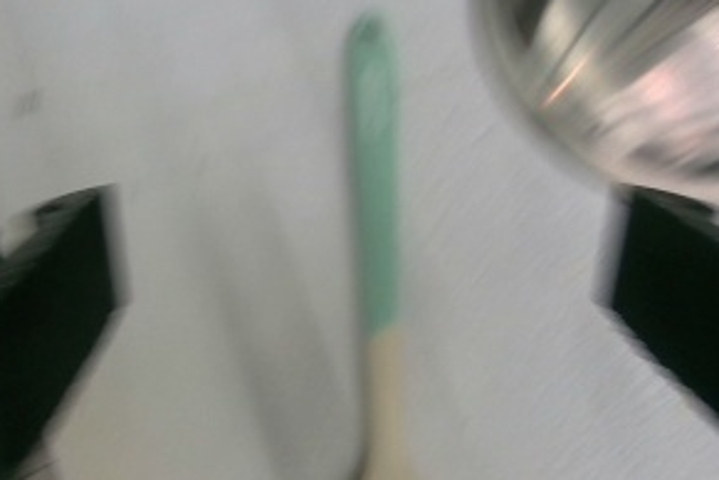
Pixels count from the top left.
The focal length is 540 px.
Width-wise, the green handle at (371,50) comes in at 1.3 cm.
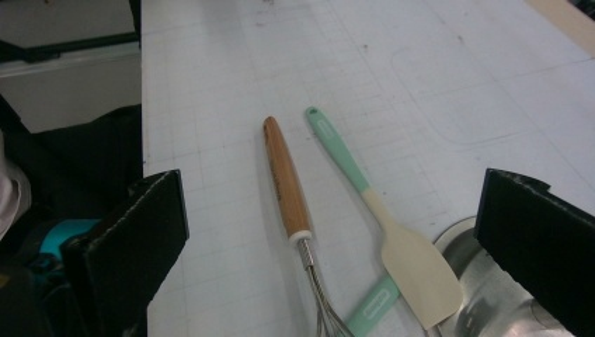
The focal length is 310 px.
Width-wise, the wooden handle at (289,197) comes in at 1.9 cm.
